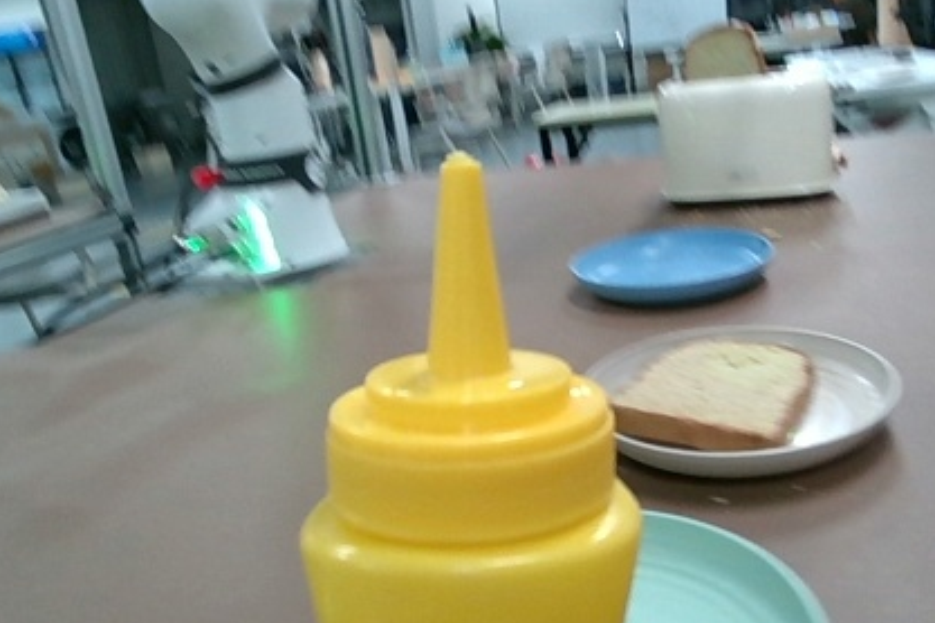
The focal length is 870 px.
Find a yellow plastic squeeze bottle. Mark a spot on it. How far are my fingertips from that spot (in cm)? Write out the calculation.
Where the fingertips would meet: pixel (500, 619), depth ≈ 16.4 cm
Yellow plastic squeeze bottle: pixel (469, 594), depth ≈ 9.3 cm
Ahead = object depth - fingertip depth = 9.3 - 16.4 = -7.1 cm
Right of the fingertips ≈ 0.1 cm
Down from the fingertips ≈ -2.8 cm
Total distance = sqrt(ahead^2 + right^2 + down^2) = sqrt((-7.1)^2 + 0.1^2 + (-2.8)^2) = 7.6 cm
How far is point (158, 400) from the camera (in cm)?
71.4
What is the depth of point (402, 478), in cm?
9.4
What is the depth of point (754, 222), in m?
1.07
